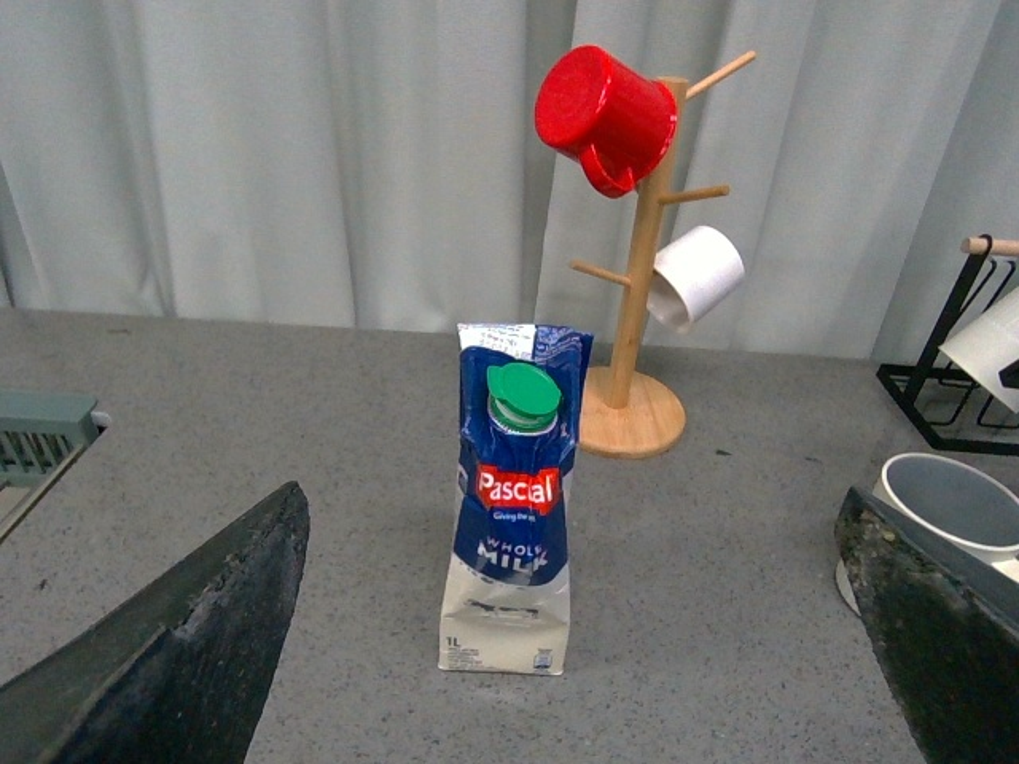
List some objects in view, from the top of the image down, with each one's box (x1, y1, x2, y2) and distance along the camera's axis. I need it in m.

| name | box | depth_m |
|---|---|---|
| red mug | [535, 45, 677, 197] | 0.387 |
| wooden mug tree | [570, 51, 756, 458] | 0.588 |
| white mug | [648, 226, 745, 333] | 0.512 |
| black wire rack | [877, 234, 1019, 455] | 0.653 |
| blue milk carton | [439, 325, 592, 675] | 0.327 |
| gray plastic crate | [0, 390, 99, 487] | 0.552 |
| white mug | [836, 452, 1019, 614] | 0.412 |

